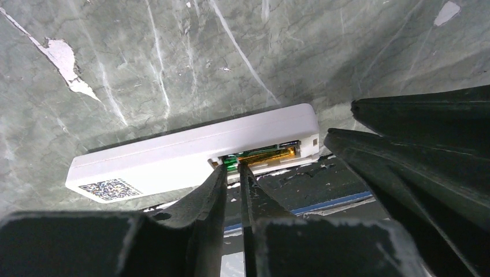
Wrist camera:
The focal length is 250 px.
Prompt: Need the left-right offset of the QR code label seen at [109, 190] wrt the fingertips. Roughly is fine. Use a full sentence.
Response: The side-to-side move that centers the gripper on the QR code label seen at [109, 190] is 0.08 meters left.

